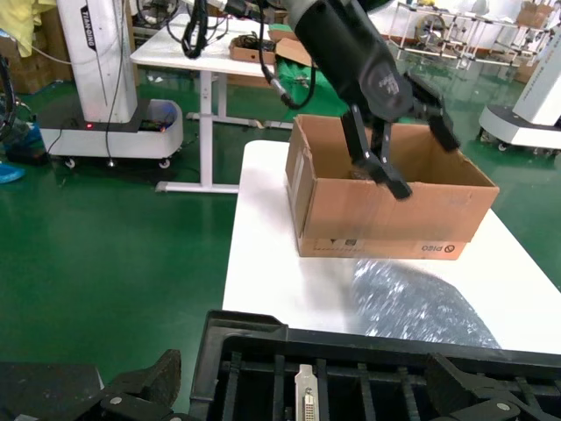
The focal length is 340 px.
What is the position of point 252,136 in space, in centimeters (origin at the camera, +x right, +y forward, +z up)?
(-22.2, 259.2, 57.5)

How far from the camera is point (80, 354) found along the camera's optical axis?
112.5 centimetres

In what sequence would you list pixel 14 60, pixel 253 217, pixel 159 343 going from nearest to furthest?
pixel 253 217 < pixel 159 343 < pixel 14 60

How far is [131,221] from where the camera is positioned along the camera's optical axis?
1.669 meters

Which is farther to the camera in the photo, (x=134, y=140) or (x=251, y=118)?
(x=251, y=118)

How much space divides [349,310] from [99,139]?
5.870 feet

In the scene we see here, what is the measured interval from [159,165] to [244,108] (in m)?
1.218

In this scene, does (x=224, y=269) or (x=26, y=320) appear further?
(x=224, y=269)

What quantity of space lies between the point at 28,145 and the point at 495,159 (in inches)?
134.70

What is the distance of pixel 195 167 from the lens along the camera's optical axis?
83.76 inches

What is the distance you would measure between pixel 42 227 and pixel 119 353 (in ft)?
2.640

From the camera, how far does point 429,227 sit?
0.590m

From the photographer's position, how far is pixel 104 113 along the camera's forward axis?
1.839 m

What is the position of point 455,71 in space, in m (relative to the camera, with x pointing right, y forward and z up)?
(2.681, 5.274, 2.190)

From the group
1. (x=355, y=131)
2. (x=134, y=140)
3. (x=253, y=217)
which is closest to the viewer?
(x=355, y=131)

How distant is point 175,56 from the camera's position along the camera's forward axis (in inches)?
58.72

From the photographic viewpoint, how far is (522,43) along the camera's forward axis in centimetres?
532.6

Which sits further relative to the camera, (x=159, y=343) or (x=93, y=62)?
(x=93, y=62)

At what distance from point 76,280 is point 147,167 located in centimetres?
88.5

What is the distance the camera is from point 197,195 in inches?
75.10

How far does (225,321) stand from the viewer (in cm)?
31.3

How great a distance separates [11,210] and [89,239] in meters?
0.450

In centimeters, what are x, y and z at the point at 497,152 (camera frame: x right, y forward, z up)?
(190.0, 300.6, 53.5)
